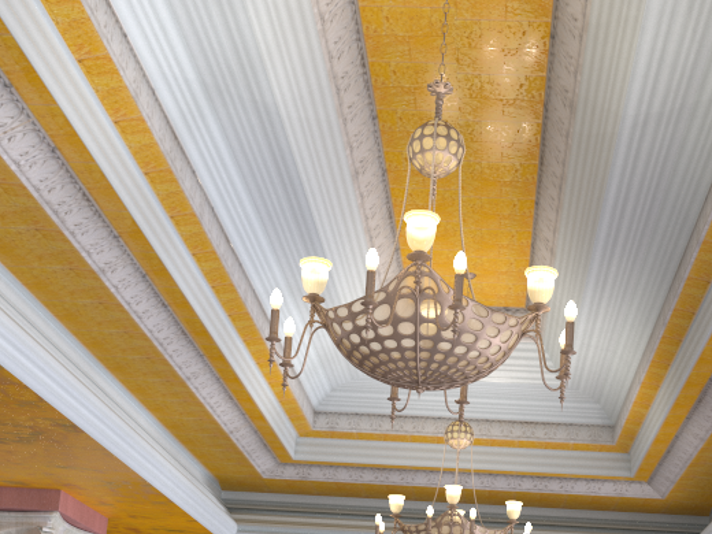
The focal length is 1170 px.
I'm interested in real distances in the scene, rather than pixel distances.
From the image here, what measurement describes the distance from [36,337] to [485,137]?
2.64 meters

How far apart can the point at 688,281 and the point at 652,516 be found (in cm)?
452

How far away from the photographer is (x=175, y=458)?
349 inches

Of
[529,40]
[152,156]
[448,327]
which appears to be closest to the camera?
[448,327]

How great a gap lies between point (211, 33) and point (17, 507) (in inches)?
174

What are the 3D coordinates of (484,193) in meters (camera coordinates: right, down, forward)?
(0.78, -0.42, 7.34)

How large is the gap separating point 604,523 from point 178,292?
5.36m

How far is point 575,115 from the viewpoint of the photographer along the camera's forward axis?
6003 millimetres

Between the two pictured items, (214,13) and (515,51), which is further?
(515,51)

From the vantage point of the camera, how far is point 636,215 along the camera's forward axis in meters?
6.31

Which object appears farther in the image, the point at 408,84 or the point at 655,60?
the point at 408,84

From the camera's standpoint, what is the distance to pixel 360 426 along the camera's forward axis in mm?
9546

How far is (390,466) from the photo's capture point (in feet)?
31.6

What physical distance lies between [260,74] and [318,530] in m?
5.39

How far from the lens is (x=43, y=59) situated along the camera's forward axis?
14.9 feet

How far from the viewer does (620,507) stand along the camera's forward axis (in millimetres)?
9938

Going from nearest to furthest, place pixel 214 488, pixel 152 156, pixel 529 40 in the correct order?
pixel 152 156 < pixel 529 40 < pixel 214 488

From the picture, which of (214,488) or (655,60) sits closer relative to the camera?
(655,60)

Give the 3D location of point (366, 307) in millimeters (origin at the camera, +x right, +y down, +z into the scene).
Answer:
(35, 137, 3935)

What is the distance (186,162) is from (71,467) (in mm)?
2675

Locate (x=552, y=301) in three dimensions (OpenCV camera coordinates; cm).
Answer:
(135, 24, 814)

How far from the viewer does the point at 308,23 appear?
549cm

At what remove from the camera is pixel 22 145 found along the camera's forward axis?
4896 mm
